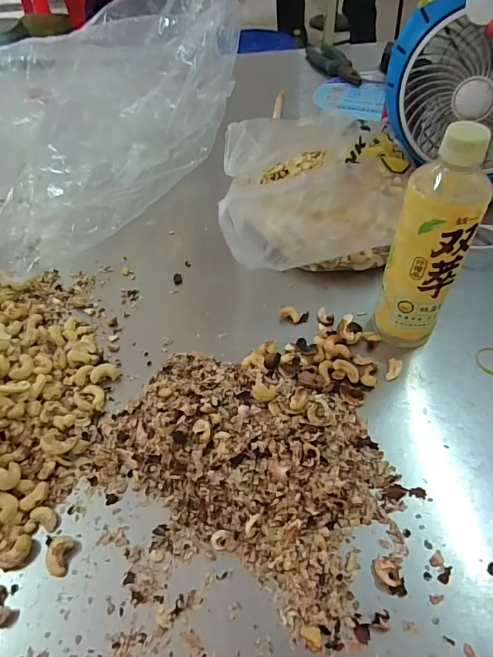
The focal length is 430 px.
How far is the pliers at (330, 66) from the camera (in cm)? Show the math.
Opposite edges: (306, 46), (360, 84)
Real size across the line of sight ≈ 13.7 cm
Apparent size = sqrt((360 - 306)^2 + (84 - 46)^2) = 66 px
Depth = focal length * real size / apparent size = 430 * 13.7 / 66 = 89.3 cm
